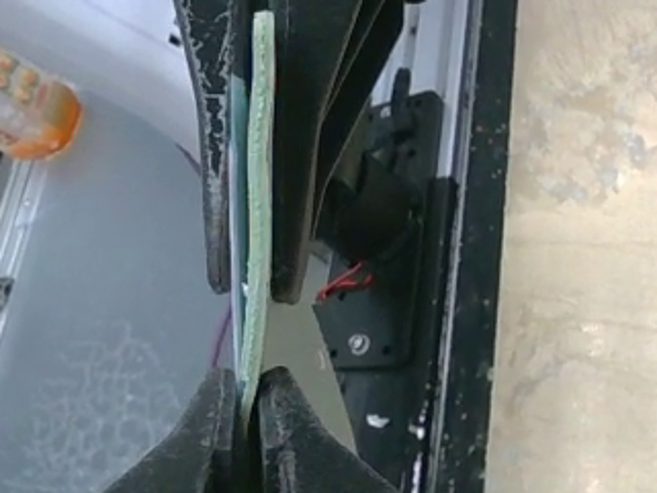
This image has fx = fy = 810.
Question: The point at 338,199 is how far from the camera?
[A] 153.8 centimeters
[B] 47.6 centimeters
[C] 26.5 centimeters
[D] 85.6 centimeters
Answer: B

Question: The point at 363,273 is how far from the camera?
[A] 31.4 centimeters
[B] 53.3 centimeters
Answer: B

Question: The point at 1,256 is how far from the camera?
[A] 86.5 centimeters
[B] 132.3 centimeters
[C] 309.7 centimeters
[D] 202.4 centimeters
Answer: A

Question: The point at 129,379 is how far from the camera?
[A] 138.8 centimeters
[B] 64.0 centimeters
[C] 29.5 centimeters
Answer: B

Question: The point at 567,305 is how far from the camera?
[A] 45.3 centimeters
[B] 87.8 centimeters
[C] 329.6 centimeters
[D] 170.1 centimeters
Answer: A

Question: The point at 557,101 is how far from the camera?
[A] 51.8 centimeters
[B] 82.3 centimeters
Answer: A

